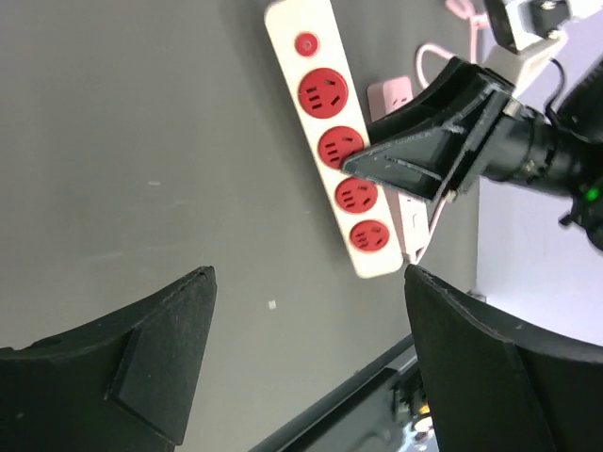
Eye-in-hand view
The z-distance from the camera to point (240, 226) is 11.2 inches.
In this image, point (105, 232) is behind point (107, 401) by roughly 5.4 inches.
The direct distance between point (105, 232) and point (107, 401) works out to 6.3 inches.
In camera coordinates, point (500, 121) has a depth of 10.1 inches.
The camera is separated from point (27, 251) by 7.2 inches.
